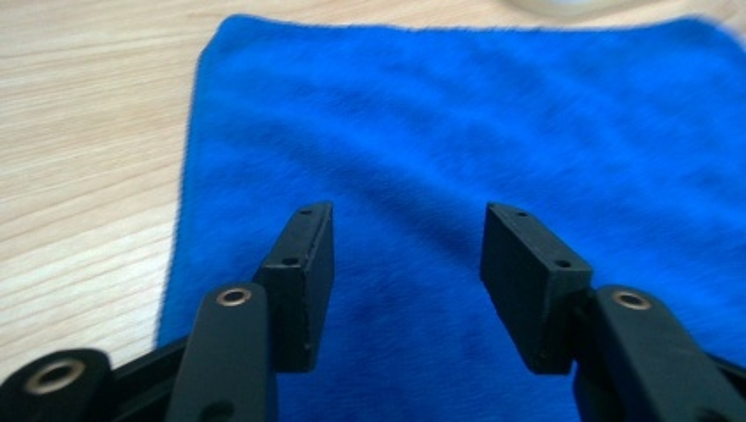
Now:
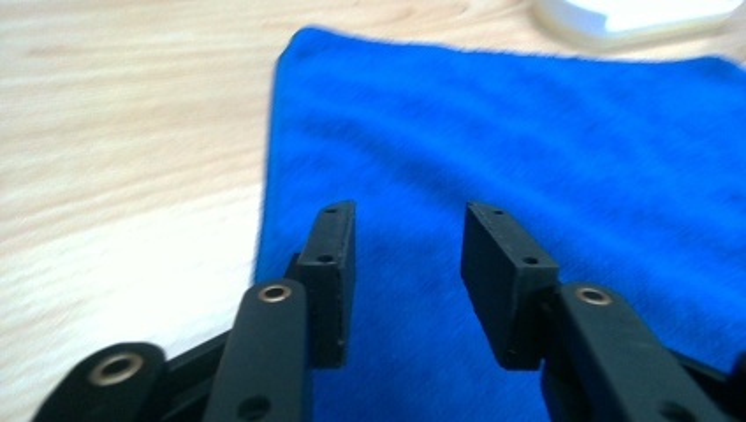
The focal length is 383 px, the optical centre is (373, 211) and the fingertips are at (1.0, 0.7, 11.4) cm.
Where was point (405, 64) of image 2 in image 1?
[346, 51]
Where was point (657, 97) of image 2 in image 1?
[629, 70]
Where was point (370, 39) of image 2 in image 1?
[306, 24]
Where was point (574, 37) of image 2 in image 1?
[536, 6]
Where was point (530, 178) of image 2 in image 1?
[477, 175]
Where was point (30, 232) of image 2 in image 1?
out of view
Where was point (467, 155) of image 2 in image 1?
[406, 154]
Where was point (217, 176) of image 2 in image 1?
[126, 198]
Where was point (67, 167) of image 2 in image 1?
out of view
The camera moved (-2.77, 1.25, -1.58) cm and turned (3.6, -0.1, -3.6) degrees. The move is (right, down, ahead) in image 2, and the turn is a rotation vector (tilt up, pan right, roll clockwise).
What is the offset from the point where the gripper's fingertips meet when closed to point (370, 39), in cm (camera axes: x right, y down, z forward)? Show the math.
In image 1: (306, 24)
Lens distortion: small
Without the rotation = (306, 24) rotated by (-3.6, 0.1, 3.6) degrees = (319, 49)
Parallax in x = 319 - 370 = -51 px
Pixels from centre = 319 - 373 = -54 px
Depth = (focal length · move right - pixels from centre · move ahead) / parallax = (383 · (-2.77) - (-54) · (-1.58)) / (-51) = (-1060.91 - 85.32) / (-51) = -1146.23 / (-51) = 22.5 cm
Right of the camera = (x - centre x) · depth / focal length = (370 - 373) · 22.5 / 383 = -0.2 cm
Down from the camera = (y - centre y) · depth / focal length = (39 - 211) · 22.5 / 383 = -10.1 cm
Offset = (right, down, depth) - fingertips = (-0.2, -10.1, 22.5) - (1.0, 0.7, 11.4) = (-1.2, -10.8, 11.1) cm
Is that point where the fingertips would close? no
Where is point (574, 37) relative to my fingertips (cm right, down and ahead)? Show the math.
In image 1: (536, 6)
Lens distortion: small
Without the rotation = (536, 6) rotated by (-3.6, 0.1, 3.6) degrees = (543, 46)
Parallax in x = 543 - 574 = -31 px
Pixels from centre = 543 - 373 = 170 px
Depth = (focal length · move right - pixels from centre · move ahead) / parallax = (383 · (-2.77) - 170 · (-1.58)) / (-31) = (-1060.91 - (-268.6)) / (-31) = -792.31 / (-31) = 25.6 cm
Right of the camera ≈ 13.6 cm
Down from the camera ≈ -11.7 cm
Offset = (right, down, depth) - fingertips = (13.6, -11.7, 25.6) - (1.0, 0.7, 11.4) = (12.6, -12.4, 14.2) cm
Is that point where the fingertips would close? no
